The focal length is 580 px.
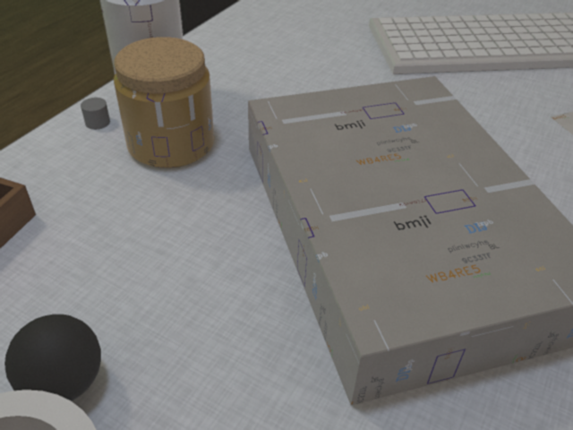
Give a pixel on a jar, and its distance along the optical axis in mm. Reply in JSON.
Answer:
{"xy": [165, 101], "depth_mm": 496}

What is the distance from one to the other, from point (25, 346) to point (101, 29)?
206.1 cm

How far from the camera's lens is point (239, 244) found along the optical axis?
48.2cm

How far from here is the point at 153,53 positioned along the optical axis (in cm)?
51.7

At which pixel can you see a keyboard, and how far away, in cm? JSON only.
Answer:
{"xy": [475, 42], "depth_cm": 72.6}

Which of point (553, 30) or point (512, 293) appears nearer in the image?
point (512, 293)

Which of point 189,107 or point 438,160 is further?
point 189,107

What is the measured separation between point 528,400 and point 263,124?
0.985 feet

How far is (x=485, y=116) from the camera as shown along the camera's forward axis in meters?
0.633

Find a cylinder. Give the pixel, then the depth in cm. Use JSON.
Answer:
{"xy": [95, 113], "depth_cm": 58.3}

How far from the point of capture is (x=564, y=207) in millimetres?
527

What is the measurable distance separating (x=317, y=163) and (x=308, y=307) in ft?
0.387

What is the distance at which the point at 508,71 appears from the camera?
709 mm

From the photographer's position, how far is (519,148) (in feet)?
1.942

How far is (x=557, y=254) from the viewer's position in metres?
0.403

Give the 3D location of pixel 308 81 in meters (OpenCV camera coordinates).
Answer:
(0.026, -0.157, 0.677)

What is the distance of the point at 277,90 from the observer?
26.07 inches

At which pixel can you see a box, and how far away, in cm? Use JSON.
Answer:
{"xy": [412, 235], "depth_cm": 41.3}

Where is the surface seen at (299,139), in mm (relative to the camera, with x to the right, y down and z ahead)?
(11, -65, 495)

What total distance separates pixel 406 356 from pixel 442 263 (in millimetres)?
75

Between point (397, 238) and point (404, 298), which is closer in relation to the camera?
point (404, 298)
